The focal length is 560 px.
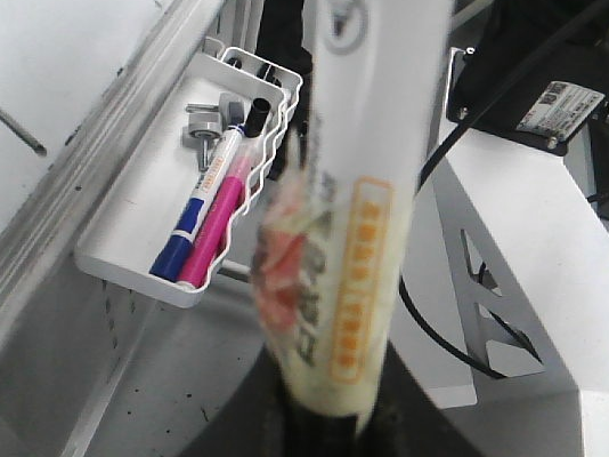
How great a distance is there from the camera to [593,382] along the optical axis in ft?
1.349

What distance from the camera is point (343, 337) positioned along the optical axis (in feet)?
0.275

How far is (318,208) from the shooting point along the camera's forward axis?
0.079m

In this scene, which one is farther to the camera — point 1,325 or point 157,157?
point 157,157

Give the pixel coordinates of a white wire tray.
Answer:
(136, 273)

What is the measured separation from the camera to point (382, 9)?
64 mm

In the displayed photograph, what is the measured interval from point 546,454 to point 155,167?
0.358 meters

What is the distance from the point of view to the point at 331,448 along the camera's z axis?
9.1 cm

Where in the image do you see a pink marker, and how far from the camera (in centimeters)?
(212,224), 37.7 centimeters

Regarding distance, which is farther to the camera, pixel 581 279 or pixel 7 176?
pixel 581 279

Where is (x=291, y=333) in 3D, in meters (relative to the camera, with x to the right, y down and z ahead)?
(-0.002, 0.017, 0.090)

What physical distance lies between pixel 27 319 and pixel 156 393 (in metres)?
0.900

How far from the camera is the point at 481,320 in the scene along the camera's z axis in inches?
18.14

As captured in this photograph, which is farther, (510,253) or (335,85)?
(510,253)

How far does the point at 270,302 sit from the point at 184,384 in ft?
3.316

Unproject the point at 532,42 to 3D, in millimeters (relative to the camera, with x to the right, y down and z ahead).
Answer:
(147, -120, 357)

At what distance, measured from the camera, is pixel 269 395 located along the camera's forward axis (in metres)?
0.087

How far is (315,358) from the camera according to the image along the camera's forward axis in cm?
8.7

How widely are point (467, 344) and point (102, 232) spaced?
31.2 cm
